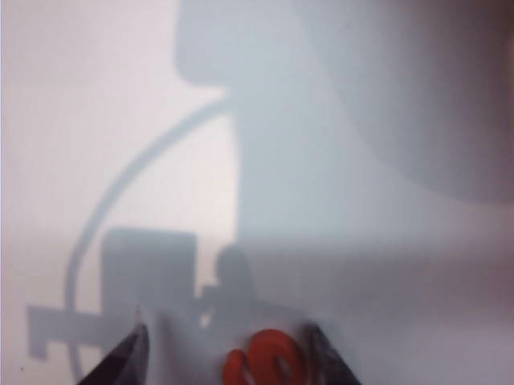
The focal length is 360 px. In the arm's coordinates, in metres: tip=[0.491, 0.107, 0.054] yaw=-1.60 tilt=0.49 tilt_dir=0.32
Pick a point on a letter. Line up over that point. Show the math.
Letter: pixel (261, 362)
Spot straight below the gripper: (238, 315)
Gap right in the image ≈ 0.007 m
Gap up in the image ≈ -0.011 m
Image right, in the arm's axes = (cos(yaw), sin(yaw)) = (cos(-1.60), sin(-1.60)) = (-0.029, -1.000)
Image up, in the arm's axes = (-sin(yaw), cos(yaw)) = (1.000, -0.029)
Move = gap right · image right + gap up · image up = 0.007 · (-0.029, -1.000) + (-0.011) · (1.000, -0.029) = (-0.011, -0.007) m
Goal = tip + move = (0.491, 0.107) + (-0.011, -0.007) = (0.480, 0.100) m
Length of the move = √((-0.011)² + (-0.007)²) = 0.013 m
Lined up before the move (within 0.02 m)? 0.013 < 0.02, so yes
